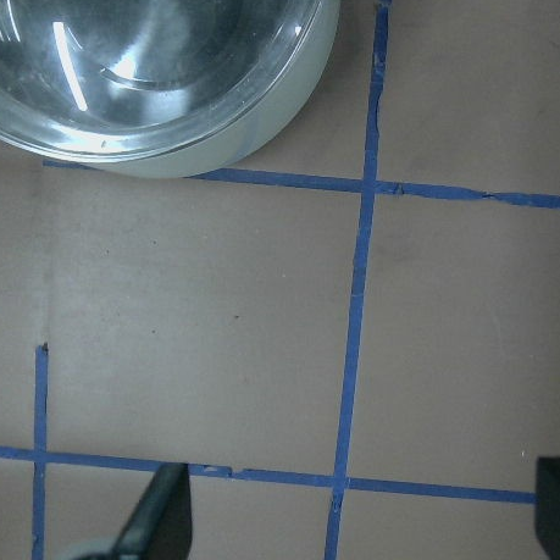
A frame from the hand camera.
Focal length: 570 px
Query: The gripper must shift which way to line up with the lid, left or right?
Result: Left
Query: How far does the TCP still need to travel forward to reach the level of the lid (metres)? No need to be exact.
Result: Around 0.25 metres
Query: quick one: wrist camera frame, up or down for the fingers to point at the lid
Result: Up
